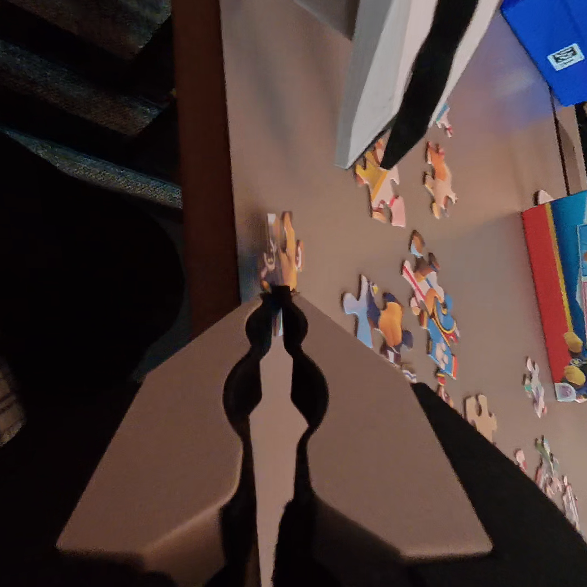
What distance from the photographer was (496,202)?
393 mm

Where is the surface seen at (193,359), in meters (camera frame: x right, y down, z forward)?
(-0.023, 0.016, 0.099)

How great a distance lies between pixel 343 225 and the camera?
0.21 meters

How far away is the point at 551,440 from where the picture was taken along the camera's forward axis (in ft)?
1.25

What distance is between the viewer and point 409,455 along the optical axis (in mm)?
77

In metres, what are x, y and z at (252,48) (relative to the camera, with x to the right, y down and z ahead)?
(-0.017, -0.096, 0.194)

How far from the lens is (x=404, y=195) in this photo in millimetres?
268

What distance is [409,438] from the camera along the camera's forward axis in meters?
0.08

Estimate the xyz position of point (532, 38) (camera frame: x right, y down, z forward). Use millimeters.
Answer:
(271, -284, 569)

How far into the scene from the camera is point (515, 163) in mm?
461

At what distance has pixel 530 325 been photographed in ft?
1.30

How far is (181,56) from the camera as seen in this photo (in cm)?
19.5
